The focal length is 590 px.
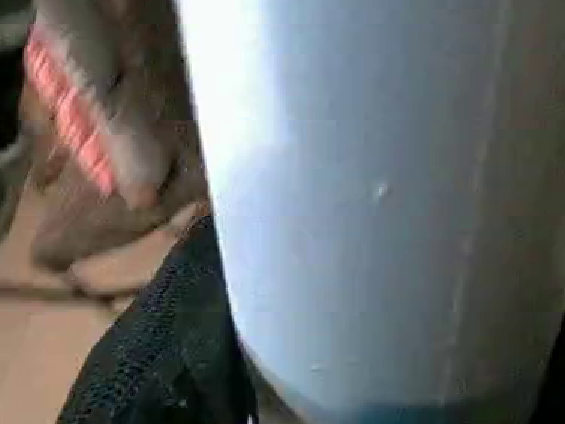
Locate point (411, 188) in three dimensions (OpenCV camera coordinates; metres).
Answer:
(0.011, -0.002, 0.051)

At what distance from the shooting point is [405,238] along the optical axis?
0.178 ft

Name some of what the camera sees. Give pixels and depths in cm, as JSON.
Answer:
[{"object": "leg", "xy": [438, 108], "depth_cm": 4.7}]

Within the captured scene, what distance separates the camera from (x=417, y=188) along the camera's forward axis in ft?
0.168

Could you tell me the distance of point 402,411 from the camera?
0.067 meters

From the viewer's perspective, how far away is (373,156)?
0.164 ft

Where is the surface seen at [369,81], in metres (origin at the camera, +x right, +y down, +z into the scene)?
(0.007, -0.010, 0.047)

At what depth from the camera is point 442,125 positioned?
4.8 cm

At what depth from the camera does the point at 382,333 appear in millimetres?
61

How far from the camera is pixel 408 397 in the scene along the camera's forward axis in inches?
2.60

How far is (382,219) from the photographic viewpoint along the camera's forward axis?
53 millimetres
